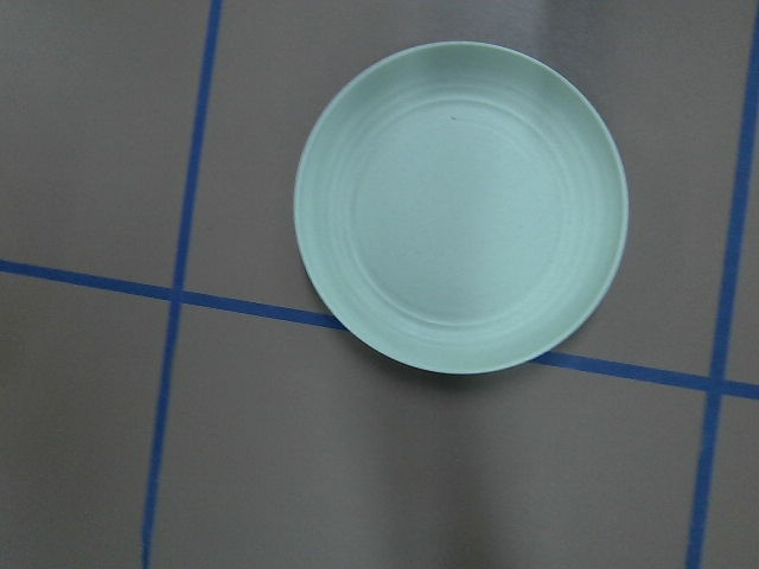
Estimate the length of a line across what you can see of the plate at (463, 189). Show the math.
Real span ~ 23.7 cm
Edge pixels: (294, 207), (626, 207)
Span in the image = 626 - 294 = 332 px
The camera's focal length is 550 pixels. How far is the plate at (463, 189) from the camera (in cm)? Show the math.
Distance = focal length * real span / span in the image = 550 * 23.7 / 332 = 39.3 cm
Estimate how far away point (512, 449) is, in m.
0.409
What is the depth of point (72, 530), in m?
0.483
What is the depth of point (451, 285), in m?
0.406
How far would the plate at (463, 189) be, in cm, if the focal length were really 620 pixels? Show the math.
Distance = focal length * real span / span in the image = 620 * 23.7 / 332 = 44.3 cm
